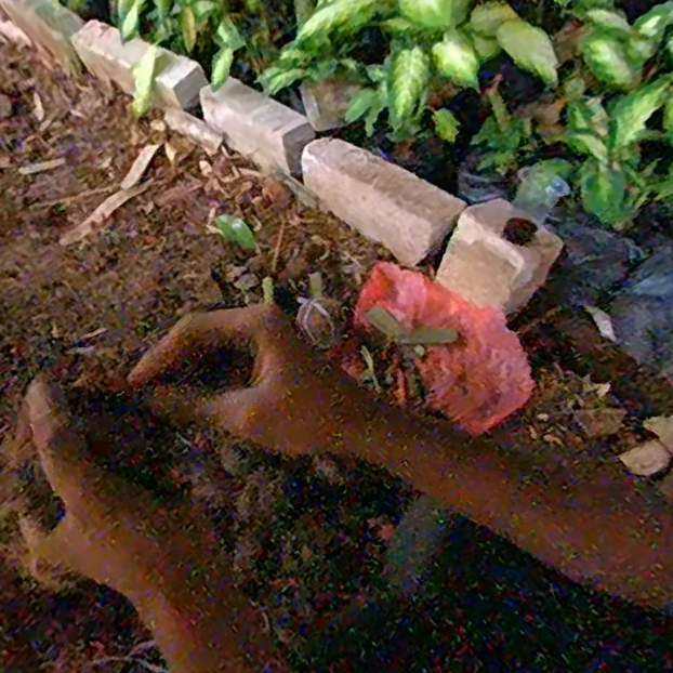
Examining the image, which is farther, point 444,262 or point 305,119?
point 305,119

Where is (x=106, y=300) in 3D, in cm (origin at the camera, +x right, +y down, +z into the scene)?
(-41.6, -6.6, 116.5)

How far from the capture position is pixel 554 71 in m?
0.96

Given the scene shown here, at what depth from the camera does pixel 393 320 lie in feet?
3.53

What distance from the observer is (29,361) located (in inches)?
41.87

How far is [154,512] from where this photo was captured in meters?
0.81

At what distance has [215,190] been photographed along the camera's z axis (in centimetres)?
127.0

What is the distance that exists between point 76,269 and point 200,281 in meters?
0.25

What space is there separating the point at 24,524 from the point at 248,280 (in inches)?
21.07

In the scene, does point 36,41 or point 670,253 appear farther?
point 36,41

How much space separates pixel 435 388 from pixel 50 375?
61.2 centimetres

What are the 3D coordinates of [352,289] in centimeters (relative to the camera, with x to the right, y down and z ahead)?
(2.7, -8.1, 111.4)

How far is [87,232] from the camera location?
1279mm

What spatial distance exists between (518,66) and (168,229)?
2.267 feet

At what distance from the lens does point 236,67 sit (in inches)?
50.13

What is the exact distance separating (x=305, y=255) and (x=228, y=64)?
0.40 m

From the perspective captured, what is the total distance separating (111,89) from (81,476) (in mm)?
1010

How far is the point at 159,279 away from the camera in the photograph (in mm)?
1185

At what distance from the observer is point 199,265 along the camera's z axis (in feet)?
3.88

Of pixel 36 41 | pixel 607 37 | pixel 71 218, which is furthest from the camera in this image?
pixel 36 41

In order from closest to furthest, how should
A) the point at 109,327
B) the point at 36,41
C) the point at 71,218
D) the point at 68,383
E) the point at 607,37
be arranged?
the point at 607,37
the point at 68,383
the point at 109,327
the point at 71,218
the point at 36,41

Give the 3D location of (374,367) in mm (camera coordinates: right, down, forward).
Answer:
(58, 47, 980)

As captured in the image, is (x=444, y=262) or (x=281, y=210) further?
(x=281, y=210)
